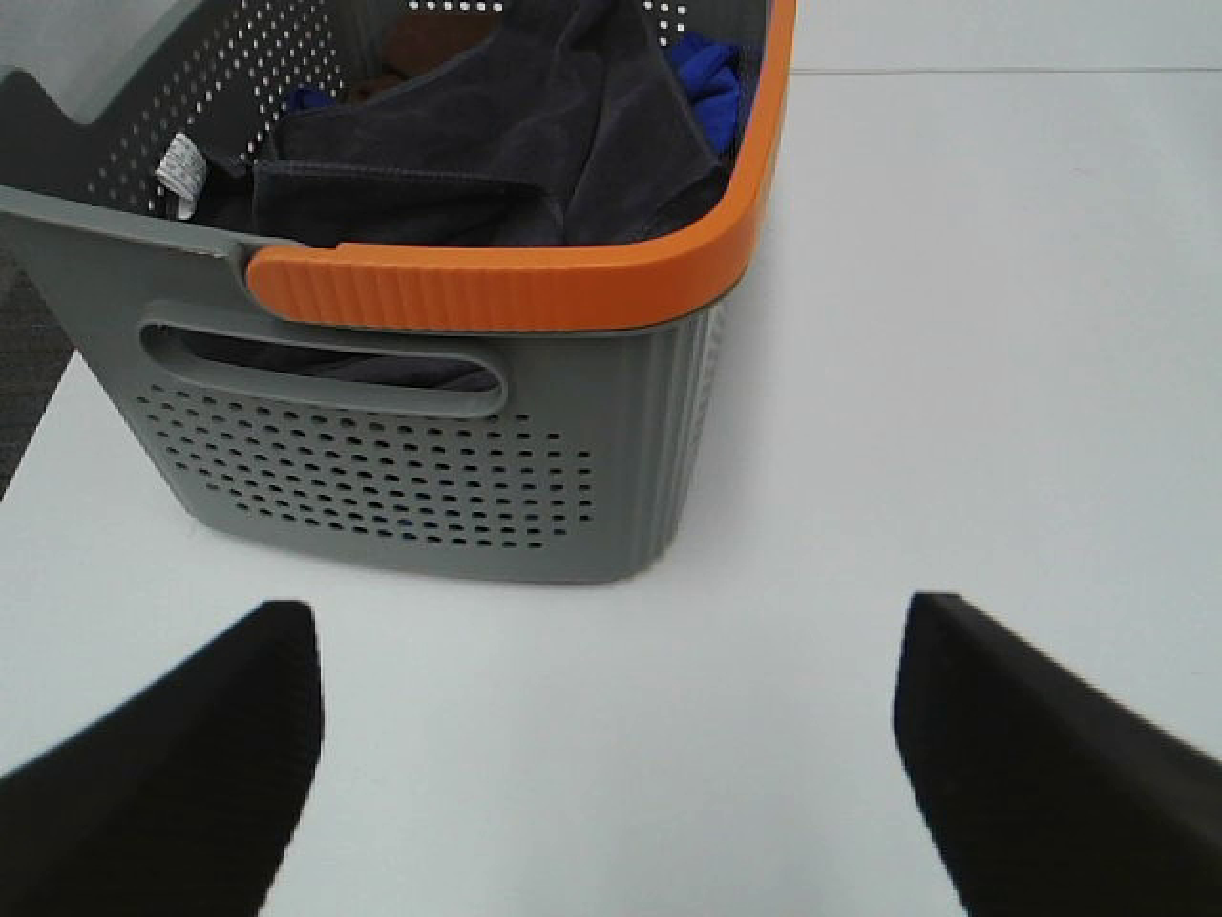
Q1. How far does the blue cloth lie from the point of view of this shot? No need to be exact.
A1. 515 millimetres

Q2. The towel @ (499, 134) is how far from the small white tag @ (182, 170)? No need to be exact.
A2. 186 millimetres

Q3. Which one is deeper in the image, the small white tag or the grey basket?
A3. The small white tag

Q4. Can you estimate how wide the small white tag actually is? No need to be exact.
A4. 23 millimetres

